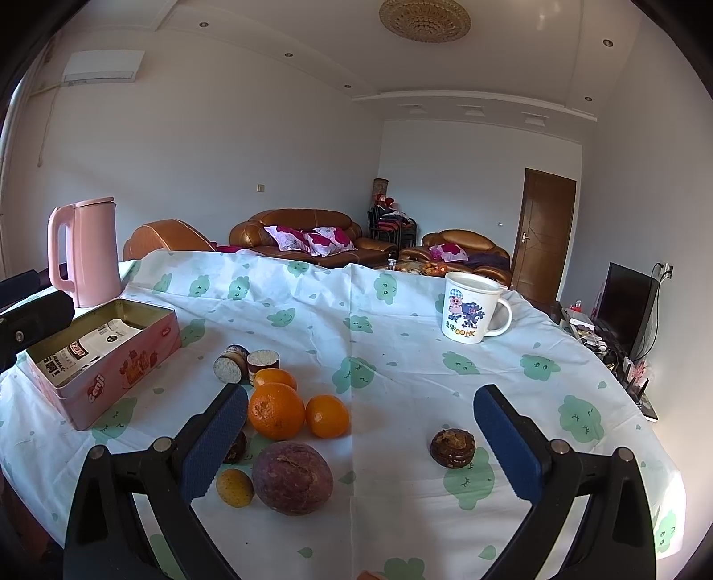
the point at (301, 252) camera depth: 2.57 m.
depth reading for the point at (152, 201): 1.80 m.
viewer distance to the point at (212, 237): 2.48 m.
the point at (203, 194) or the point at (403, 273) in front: The point at (403, 273).
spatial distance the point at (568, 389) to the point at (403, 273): 0.38 m.
